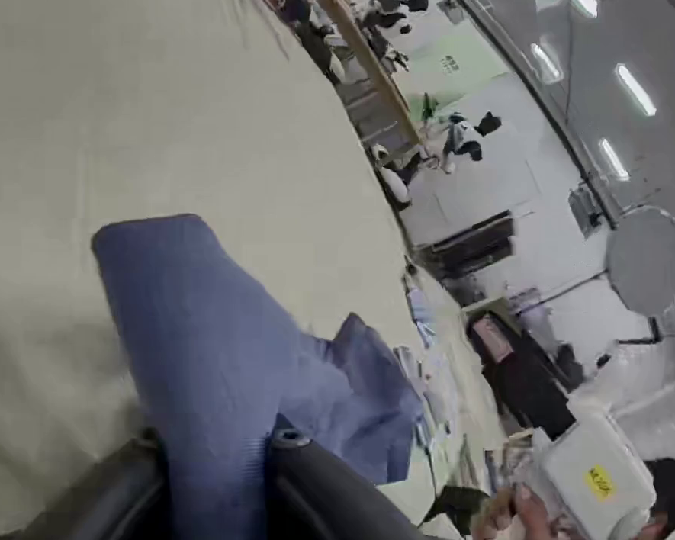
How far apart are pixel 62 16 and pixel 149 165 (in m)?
0.134

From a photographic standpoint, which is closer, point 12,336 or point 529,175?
point 12,336

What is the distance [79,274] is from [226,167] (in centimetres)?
22.4

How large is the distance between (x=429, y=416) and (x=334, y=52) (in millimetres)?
4475

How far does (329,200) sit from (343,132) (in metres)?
0.474

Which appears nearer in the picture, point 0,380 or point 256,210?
point 0,380

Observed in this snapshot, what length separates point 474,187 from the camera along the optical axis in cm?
508.1

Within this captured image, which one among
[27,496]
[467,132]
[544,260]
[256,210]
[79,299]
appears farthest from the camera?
[544,260]

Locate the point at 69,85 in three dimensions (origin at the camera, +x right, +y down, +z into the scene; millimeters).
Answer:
(-164, -116, 219)

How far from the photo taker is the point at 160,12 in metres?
0.385

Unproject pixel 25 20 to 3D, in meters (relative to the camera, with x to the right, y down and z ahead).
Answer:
(-0.190, -0.160, 0.192)

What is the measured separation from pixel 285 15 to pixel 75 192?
5.508 m

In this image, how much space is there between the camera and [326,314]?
478mm

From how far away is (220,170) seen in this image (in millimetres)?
372

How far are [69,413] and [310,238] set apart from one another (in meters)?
0.386

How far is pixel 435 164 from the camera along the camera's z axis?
4.296 meters

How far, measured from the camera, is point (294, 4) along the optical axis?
4.710 metres

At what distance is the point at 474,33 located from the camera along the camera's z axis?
5.061 m

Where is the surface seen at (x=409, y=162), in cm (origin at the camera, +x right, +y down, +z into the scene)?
(79.5, -110.2, 452.1)

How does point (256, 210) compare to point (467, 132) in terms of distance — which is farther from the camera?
point (467, 132)

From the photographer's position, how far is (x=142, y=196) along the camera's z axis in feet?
0.834

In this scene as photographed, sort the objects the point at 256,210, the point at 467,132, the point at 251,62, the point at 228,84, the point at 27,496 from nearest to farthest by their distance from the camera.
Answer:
the point at 27,496 → the point at 256,210 → the point at 228,84 → the point at 251,62 → the point at 467,132

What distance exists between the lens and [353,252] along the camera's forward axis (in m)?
0.676
